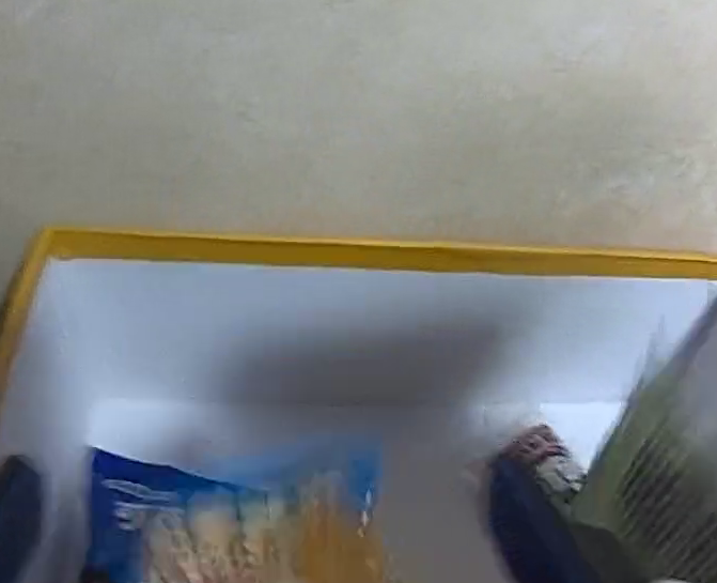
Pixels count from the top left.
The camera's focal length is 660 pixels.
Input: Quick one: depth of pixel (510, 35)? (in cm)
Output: About 20.6 centimeters from the camera.
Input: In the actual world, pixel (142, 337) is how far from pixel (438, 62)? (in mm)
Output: Approximately 171 millimeters.
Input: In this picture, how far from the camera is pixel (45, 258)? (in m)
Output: About 0.233 meters.
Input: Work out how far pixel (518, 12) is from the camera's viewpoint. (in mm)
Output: I'd estimate 200 millimeters.
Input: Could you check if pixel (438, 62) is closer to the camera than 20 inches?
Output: Yes
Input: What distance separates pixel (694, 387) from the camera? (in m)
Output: Its depth is about 0.325 meters.
